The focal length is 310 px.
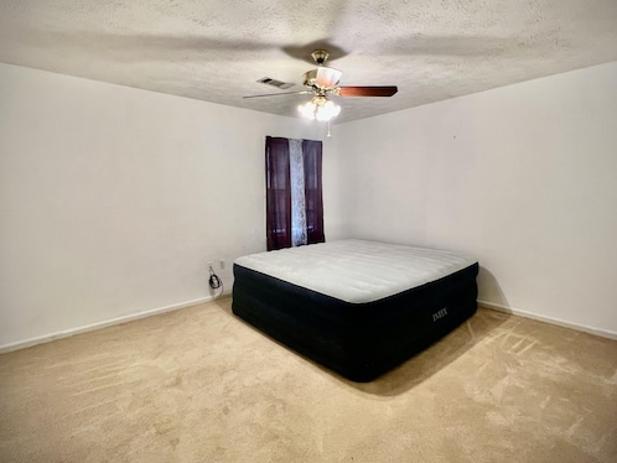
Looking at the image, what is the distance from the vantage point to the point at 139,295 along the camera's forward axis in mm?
3480

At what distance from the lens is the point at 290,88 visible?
322 centimetres

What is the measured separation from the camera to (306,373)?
2444mm

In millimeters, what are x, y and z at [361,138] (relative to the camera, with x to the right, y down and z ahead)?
(839, -1509, 4724)

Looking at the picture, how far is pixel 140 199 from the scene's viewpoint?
3.40 metres

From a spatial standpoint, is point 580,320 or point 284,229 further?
point 284,229

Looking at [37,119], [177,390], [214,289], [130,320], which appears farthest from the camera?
[214,289]

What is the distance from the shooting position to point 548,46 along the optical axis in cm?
225

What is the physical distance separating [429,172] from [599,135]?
5.40ft

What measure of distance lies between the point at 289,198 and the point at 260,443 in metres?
3.30

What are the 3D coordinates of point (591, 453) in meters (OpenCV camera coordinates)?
(1.47, 1.14, 1.67)

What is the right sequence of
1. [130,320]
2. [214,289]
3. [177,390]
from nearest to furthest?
[177,390], [130,320], [214,289]

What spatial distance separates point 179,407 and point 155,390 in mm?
299

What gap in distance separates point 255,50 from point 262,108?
1812 millimetres

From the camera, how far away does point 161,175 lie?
3.51 meters

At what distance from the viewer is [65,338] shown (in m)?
3.04

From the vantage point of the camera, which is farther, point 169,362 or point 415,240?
point 415,240

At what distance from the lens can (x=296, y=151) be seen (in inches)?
182

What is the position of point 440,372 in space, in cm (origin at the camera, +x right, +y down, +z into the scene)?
(101, 105, 241)

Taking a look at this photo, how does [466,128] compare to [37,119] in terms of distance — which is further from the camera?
[466,128]

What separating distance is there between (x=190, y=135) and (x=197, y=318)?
215cm

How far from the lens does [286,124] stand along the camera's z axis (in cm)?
452

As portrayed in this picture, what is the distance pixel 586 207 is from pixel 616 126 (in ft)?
2.43
